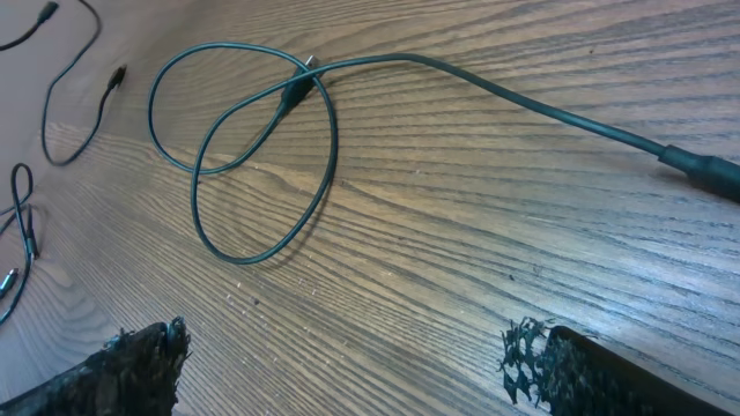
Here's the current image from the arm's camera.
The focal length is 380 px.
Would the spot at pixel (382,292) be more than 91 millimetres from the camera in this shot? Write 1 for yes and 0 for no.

1

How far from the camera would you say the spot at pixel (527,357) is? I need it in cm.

It's roughly 14.3 centimetres from the lens.

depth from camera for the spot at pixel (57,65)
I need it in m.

0.711 metres from the camera.

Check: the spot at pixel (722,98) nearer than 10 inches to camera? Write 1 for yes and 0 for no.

1

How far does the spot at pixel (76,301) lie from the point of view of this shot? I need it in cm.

Roughly 36.2 centimetres from the viewpoint.

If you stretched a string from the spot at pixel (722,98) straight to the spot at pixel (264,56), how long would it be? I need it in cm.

roughly 31.4 centimetres

